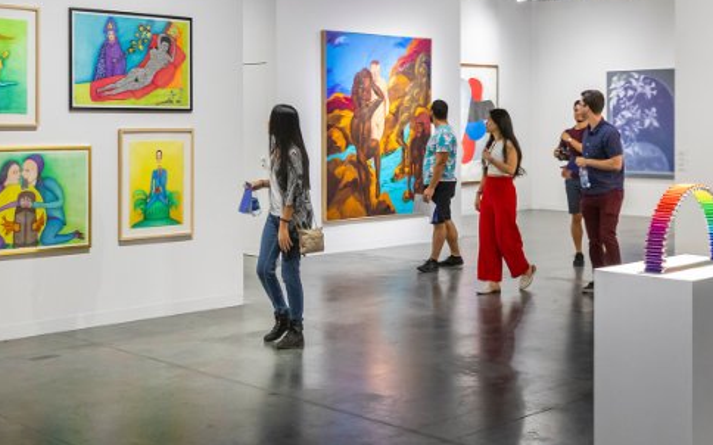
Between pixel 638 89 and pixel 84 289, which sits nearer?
pixel 84 289

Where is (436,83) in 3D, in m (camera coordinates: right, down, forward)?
(1.14, -1.98, 15.52)

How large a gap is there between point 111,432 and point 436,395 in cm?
196

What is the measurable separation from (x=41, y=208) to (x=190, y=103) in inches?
66.9

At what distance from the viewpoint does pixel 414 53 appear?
49.3 ft

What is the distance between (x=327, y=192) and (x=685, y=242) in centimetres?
608

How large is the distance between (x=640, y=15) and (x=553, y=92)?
2.14 metres

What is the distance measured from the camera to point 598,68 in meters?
19.7

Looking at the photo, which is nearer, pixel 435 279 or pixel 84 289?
pixel 84 289

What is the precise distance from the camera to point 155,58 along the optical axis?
9274 mm

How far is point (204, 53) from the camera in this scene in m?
9.67

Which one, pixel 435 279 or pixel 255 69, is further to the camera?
pixel 255 69

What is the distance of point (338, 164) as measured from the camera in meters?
14.1

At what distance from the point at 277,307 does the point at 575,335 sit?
235 centimetres

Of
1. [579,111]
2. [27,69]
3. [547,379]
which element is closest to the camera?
[547,379]

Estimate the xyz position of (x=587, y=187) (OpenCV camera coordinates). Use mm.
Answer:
(2123, -319, 10029)

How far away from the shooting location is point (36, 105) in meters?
8.51

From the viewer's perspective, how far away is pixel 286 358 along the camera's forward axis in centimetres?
776

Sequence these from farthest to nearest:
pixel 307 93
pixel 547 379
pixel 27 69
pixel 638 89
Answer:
pixel 638 89, pixel 307 93, pixel 27 69, pixel 547 379

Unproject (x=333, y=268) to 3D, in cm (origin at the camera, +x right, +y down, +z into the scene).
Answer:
(-26, 53, 1258)

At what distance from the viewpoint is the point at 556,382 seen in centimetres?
703

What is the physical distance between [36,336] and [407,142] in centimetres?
741

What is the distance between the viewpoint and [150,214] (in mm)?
9332
